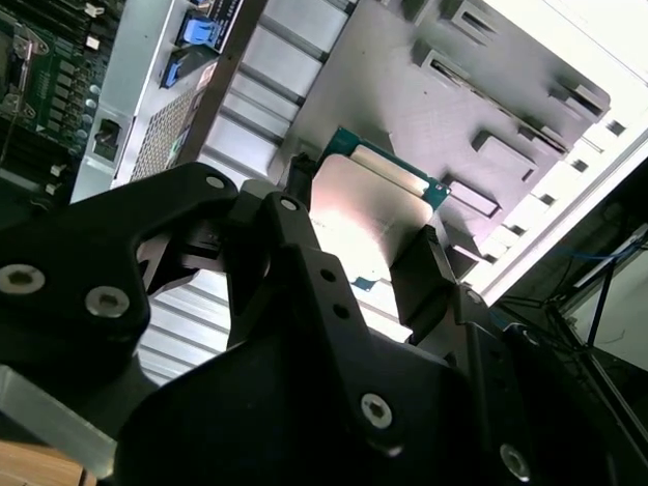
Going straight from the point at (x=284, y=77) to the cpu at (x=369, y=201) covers 225 millimeters.
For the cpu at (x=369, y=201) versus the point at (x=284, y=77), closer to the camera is the cpu at (x=369, y=201).
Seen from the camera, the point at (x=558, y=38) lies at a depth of 308 millimeters.
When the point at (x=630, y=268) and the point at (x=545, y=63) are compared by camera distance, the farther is the point at (x=630, y=268).
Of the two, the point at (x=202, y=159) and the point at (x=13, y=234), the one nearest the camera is the point at (x=13, y=234).
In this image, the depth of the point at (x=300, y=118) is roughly 344 millimeters.
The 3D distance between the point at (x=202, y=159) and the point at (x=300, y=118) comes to 97 millimeters.
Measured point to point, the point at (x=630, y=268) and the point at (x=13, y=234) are 1547 millimeters apart.
